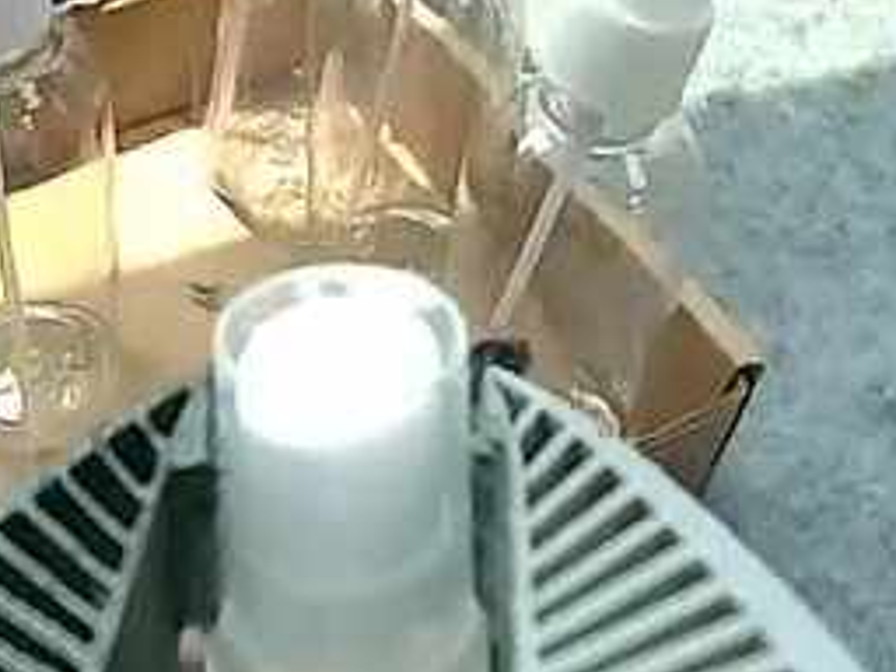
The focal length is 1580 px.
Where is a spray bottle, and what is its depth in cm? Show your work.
Position in the image: (589, 131)
Edges: (506, 98), (691, 135)
Size in pixels = sqrt((691 - 506)**2 + (135 - 98)**2) = 189 px
Real size ~ 3.1 cm
Depth = focal length * real size / size in pixels = 1580 * 3.1 / 189 = 25.9 cm
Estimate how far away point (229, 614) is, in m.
0.128
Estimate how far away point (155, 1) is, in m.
0.367
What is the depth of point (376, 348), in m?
0.126
